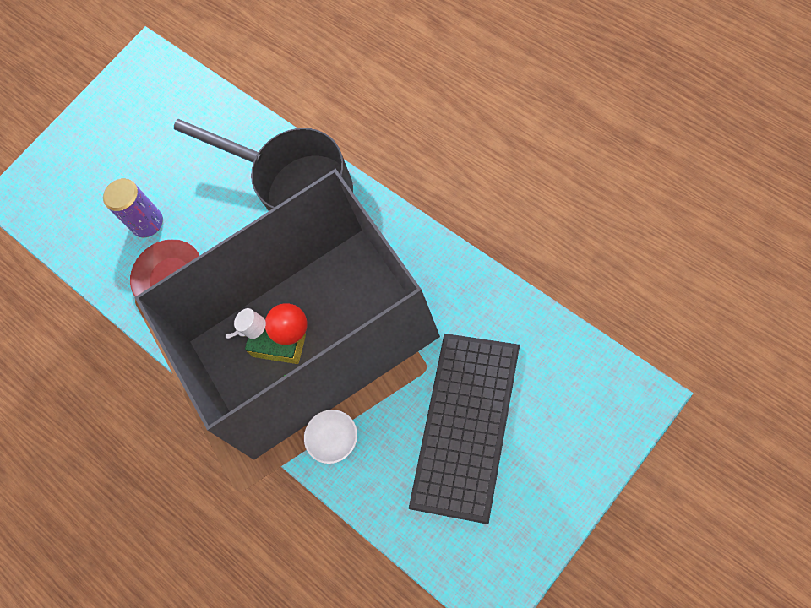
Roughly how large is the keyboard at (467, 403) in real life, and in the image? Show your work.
True size ≈ 29.8 cm
Opposite edges: (448, 516), (479, 339)
Size in the image = √((479 - 448)² + (516 - 339)²) = 180 px
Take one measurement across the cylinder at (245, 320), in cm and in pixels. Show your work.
True size ≈ 5.1 cm
Opposite edges: (237, 315), (262, 331)
Size in the image = √((262 - 237)² + (331 - 315)²) = 30 px
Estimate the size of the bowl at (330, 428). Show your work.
True size ≈ 8.8 cm
Opposite edges: (330, 409), (330, 463)
Size in the image = 463 - 409 = 54 px
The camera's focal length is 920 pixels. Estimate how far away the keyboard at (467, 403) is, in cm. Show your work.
Depth = focal length · true size / size in the image = 920 · 29.8 / 180 = 152.3 cm
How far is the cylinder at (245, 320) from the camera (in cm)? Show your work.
Depth = focal length · true size / size in the image = 920 · 5.1 / 30 = 156.4 cm
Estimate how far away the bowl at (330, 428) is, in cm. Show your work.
Depth = focal length · true size / size in the image = 920 · 8.8 / 54 = 149.9 cm
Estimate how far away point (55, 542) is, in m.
2.31
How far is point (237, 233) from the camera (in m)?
1.47
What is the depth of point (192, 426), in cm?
236.4
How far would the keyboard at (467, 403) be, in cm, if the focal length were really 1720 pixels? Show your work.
Depth = focal length · true size / size in the image = 1720 · 29.8 / 180 = 284.8 cm
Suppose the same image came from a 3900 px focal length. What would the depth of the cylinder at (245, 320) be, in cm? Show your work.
Depth = focal length · true size / size in the image = 3900 · 5.1 / 30 = 663.0 cm
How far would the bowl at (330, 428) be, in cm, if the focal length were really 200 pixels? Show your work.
Depth = focal length · true size / size in the image = 200 · 8.8 / 54 = 32.6 cm
